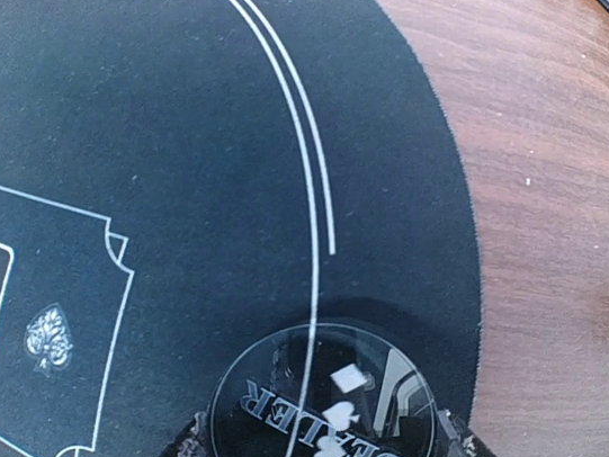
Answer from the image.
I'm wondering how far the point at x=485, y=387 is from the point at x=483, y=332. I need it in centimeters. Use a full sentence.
The direct distance between the point at x=483, y=332 and the point at x=485, y=387 works out to 1.8 centimeters.
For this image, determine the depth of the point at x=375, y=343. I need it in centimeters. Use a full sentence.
The camera sees the point at x=375, y=343 at a depth of 9.2 centimeters.
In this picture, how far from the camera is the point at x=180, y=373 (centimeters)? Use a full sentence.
In camera coordinates, the point at x=180, y=373 has a depth of 10.0 centimeters.
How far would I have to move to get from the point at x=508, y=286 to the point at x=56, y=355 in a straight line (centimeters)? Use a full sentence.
The segment joining the point at x=508, y=286 and the point at x=56, y=355 has a length of 14.6 centimeters.
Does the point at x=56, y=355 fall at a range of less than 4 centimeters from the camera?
No
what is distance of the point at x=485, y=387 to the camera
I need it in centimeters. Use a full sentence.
The distance from the camera to the point at x=485, y=387 is 10.1 centimeters.
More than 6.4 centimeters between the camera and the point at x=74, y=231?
Yes
